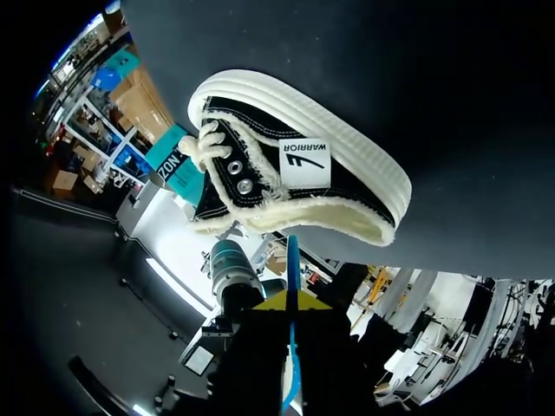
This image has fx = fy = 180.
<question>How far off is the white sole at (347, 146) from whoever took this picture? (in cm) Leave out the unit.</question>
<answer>11.9</answer>
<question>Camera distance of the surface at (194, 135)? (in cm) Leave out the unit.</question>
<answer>41.8</answer>
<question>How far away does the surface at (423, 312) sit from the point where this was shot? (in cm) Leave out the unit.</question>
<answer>247.8</answer>
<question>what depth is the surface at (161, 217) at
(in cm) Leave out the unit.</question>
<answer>275.1</answer>
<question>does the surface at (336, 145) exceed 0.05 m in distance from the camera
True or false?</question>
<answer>true</answer>
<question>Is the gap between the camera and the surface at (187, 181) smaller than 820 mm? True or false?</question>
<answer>true</answer>
